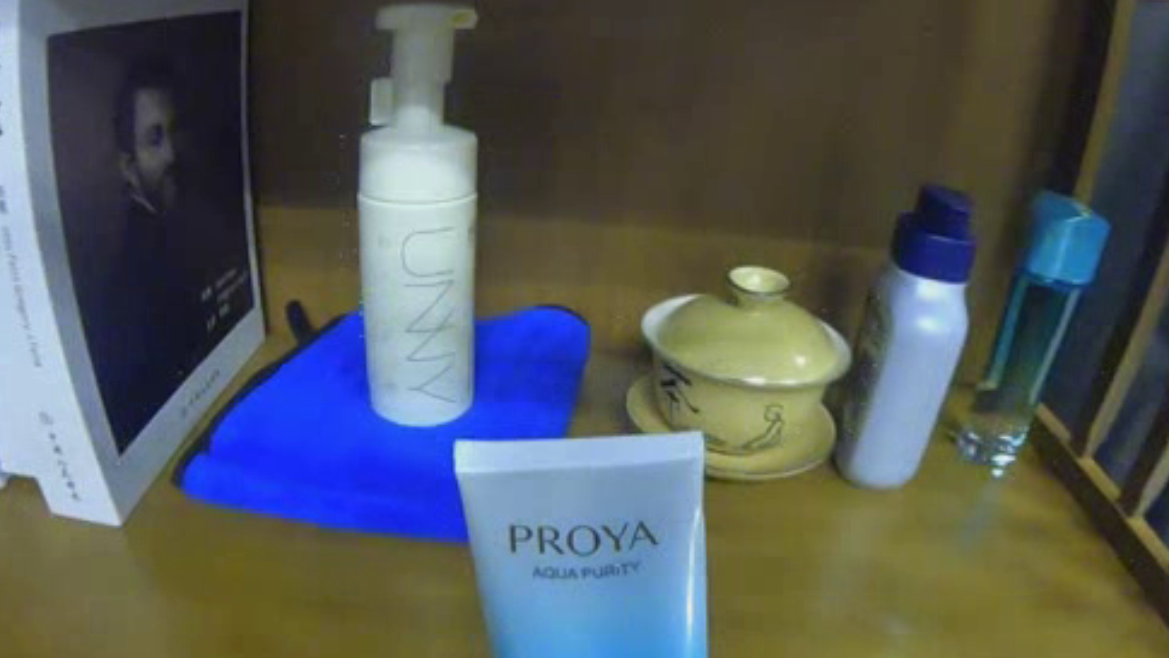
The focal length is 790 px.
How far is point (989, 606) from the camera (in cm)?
25.5
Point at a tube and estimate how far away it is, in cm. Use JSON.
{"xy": [591, 649], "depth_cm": 11.3}
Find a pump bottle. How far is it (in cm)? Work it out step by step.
Location: (418, 242)
Edges: (357, 214), (476, 214)
Span in the image = 476 − 357 = 119 px
Real span ≈ 4.1 cm
Distance = focal length × real span / span in the image = 790 × 4.1 / 119 = 27.2 cm
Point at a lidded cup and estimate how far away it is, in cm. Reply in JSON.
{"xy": [748, 367], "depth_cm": 27.6}
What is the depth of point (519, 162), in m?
0.34
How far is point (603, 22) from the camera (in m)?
0.31
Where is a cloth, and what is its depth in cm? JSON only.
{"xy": [362, 444], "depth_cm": 27.5}
